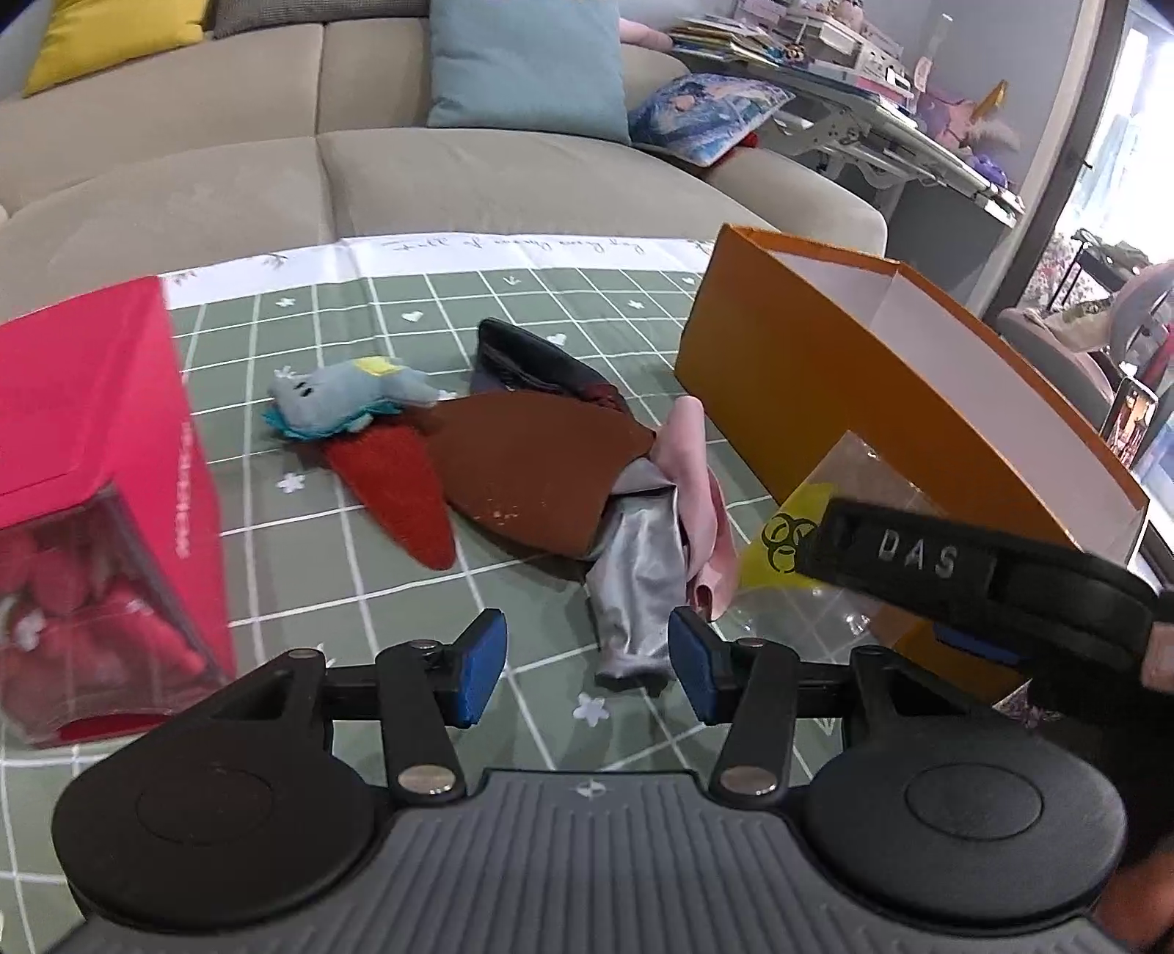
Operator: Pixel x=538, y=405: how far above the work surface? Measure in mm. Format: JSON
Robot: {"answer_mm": 23}
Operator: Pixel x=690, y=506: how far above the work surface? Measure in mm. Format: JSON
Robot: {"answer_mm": 50}
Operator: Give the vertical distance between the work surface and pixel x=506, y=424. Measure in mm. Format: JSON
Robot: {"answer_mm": 17}
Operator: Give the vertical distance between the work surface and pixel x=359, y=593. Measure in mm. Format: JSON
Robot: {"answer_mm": 0}
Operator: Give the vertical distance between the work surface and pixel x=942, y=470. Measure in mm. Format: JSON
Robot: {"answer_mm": 93}
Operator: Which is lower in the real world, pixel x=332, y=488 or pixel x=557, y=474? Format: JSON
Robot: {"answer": "pixel x=332, y=488"}
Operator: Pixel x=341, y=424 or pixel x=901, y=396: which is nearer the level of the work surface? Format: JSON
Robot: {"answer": "pixel x=341, y=424"}
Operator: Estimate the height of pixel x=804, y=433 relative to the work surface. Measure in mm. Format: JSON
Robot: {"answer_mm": 49}
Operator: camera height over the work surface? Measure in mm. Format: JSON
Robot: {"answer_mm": 198}
